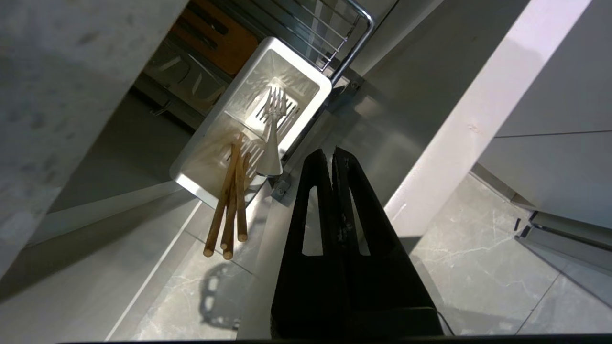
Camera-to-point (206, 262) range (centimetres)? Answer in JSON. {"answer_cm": 88.3}
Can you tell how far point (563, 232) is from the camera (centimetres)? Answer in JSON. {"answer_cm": 76.8}
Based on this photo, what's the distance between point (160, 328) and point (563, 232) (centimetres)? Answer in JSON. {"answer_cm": 111.2}
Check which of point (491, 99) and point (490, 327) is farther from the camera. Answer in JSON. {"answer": "point (490, 327)"}
